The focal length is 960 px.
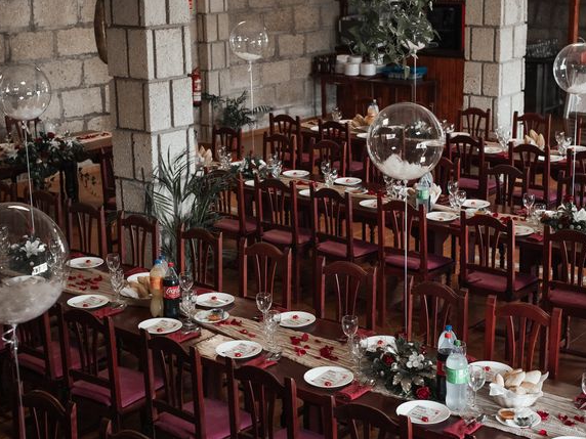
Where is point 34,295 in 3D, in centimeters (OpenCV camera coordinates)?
(-98, 29, 363)

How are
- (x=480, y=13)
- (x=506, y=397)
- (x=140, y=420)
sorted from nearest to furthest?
(x=506, y=397), (x=140, y=420), (x=480, y=13)

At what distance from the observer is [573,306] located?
6273 mm

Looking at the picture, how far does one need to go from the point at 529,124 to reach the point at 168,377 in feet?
30.0

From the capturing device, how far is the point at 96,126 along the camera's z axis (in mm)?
12685

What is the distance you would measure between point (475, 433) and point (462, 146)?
252 inches

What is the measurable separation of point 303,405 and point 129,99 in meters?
3.41

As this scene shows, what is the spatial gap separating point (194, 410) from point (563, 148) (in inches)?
238

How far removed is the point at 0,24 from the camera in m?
11.3

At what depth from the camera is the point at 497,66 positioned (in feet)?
36.2

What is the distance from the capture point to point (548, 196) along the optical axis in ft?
28.2

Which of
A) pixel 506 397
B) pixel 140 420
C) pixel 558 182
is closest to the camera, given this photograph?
pixel 506 397

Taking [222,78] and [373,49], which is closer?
[373,49]

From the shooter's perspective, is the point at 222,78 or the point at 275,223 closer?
the point at 275,223

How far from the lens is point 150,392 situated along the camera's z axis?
4870 millimetres

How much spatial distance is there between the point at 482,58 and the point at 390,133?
7155 millimetres

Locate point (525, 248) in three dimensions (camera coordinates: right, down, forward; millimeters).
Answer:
(1685, 208, 6934)

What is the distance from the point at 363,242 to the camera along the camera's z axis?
7.77 meters

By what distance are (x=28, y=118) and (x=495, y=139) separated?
5131 mm

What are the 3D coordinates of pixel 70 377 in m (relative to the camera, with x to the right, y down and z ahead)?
(-1.22, 0.86, 5.25)

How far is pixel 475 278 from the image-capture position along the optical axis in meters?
6.84

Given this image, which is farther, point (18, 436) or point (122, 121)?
point (122, 121)

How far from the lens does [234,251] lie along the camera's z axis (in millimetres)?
9216
